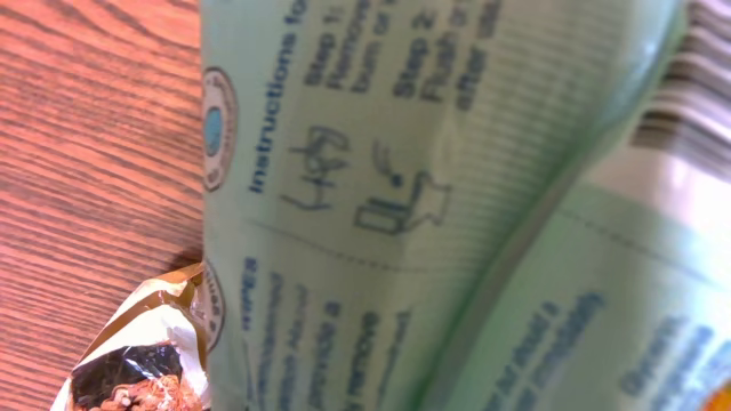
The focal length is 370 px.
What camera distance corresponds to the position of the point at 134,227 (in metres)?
0.130

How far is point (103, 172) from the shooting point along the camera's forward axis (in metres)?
0.127

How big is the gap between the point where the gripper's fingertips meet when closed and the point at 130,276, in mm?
91

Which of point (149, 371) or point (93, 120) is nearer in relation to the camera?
point (149, 371)

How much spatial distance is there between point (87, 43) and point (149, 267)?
78 mm

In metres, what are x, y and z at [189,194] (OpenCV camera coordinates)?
(-0.062, -0.004, 0.129)

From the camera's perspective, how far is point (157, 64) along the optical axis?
0.406 ft

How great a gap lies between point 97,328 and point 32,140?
6.9 centimetres

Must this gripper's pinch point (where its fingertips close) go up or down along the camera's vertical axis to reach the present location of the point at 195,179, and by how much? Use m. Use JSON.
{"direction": "up", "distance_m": 0.043}

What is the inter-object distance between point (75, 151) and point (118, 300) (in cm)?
5.4

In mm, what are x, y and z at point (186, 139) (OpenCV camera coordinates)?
(-62, -23, 127)

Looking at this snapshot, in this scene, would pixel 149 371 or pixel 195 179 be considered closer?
pixel 149 371

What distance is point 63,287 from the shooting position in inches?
5.14

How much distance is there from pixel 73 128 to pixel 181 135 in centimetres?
3.6

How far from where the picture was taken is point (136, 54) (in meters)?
0.123

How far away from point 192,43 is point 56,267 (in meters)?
0.092

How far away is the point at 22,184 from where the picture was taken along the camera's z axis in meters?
0.126

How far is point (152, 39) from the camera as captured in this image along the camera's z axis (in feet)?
0.403

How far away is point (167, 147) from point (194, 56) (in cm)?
3.2

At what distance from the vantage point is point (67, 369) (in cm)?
13.5

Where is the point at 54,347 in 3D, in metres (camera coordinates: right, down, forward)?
(-0.113, 0.051, 0.133)

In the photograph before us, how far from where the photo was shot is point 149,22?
0.122 metres

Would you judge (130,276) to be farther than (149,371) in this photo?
Yes

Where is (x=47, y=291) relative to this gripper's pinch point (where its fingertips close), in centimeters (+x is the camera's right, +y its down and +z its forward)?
(-11.2, -0.3, 3.5)
